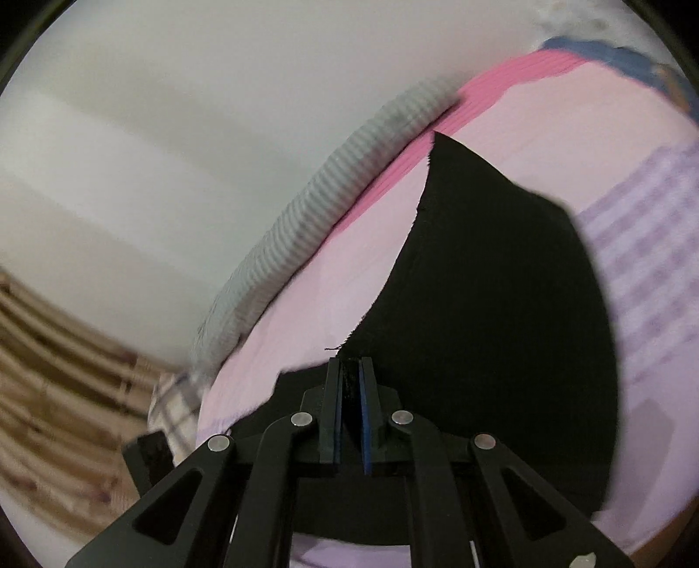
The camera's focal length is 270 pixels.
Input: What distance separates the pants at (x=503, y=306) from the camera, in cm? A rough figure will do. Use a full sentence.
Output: The pants at (x=503, y=306) appear at a camera distance of 13 cm.
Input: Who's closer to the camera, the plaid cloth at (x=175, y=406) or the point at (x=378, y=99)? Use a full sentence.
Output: Between the plaid cloth at (x=175, y=406) and the point at (x=378, y=99), the one closer to the camera is the point at (x=378, y=99).
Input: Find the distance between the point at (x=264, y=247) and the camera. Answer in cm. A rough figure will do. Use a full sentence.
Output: From the look of it, the point at (x=264, y=247) is 53 cm from the camera.
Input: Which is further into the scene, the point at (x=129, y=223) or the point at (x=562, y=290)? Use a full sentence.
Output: Comparing the point at (x=562, y=290) and the point at (x=129, y=223), the more distant object is the point at (x=129, y=223).
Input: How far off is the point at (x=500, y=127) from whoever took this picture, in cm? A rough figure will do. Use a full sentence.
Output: The point at (x=500, y=127) appears at a camera distance of 25 cm.
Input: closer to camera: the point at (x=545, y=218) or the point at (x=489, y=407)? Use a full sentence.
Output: Of the point at (x=545, y=218) and the point at (x=489, y=407), the shallower in depth is the point at (x=489, y=407).
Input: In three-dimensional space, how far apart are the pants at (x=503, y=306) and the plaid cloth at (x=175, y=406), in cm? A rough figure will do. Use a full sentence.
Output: A string stretched from the pants at (x=503, y=306) to the plaid cloth at (x=175, y=406) would measure 102 cm.
